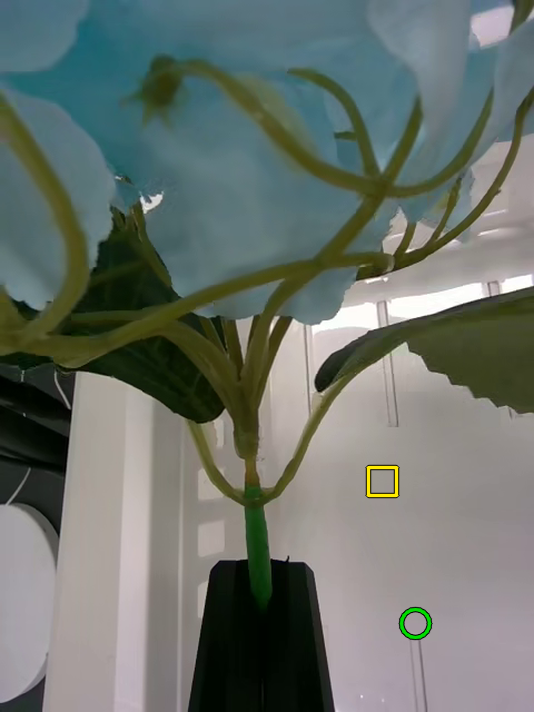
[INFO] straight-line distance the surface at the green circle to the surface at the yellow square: 7.2 centimetres.
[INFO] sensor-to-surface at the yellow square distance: 24.2 centimetres.
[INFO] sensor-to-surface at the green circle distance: 22.1 centimetres.
